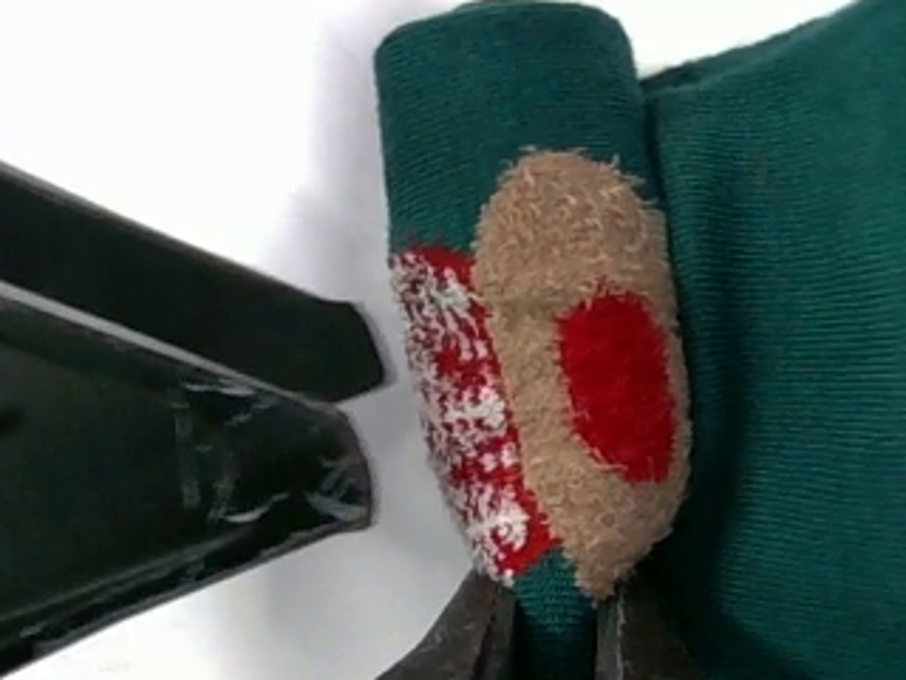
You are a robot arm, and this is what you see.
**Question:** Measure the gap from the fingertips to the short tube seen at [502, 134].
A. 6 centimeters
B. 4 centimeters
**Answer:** A

